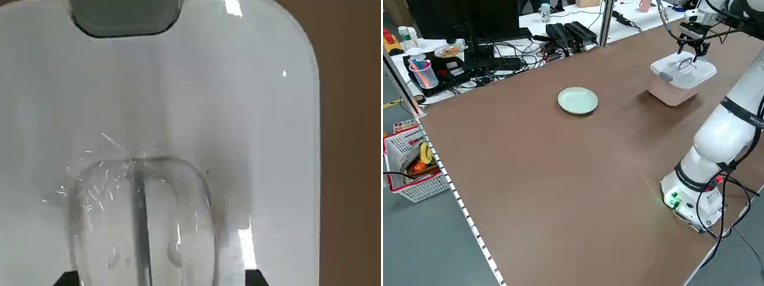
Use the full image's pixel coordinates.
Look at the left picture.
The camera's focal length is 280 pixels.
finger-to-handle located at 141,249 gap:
28 mm.
